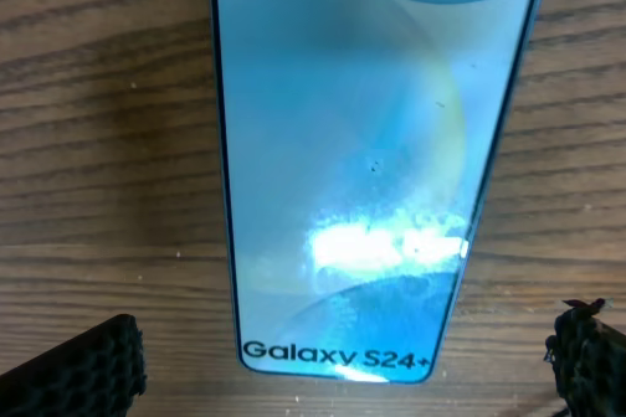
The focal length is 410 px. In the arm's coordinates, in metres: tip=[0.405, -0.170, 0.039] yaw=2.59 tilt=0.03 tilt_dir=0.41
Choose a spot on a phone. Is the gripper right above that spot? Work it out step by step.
Phone: at (367, 56)
Where the gripper would land: (335, 251)
Offset right in the picture ≈ 0.007 m
Offset up in the picture ≈ 0.059 m
Picture right, in the arm's axes = (cos(yaw), sin(yaw)) = (cos(2.59), sin(2.59)) = (-0.852, 0.524)
Picture up, in the arm's axes = (-sin(yaw), cos(yaw)) = (-0.524, -0.852)
Move = offset right × picture right + offset up × picture up = 0.007 × (-0.852, 0.524) + 0.059 × (-0.524, -0.852) = (-0.037, -0.047) m
New position = tip + move = (0.405, -0.170) + (-0.037, -0.047) = (0.368, -0.217) m
Distance to move = √((-0.037)² + (-0.047)²) = 0.060 m
Lined up (within 0.02 m)? 0.060 ≥ 0.02, so no
